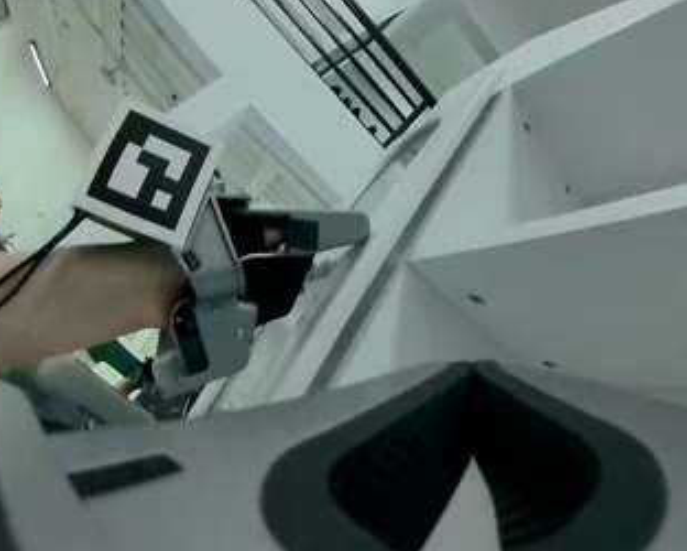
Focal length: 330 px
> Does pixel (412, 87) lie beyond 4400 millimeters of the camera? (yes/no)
No.
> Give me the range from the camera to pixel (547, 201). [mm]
384
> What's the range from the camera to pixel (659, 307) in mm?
147
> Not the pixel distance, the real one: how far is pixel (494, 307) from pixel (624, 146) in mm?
335
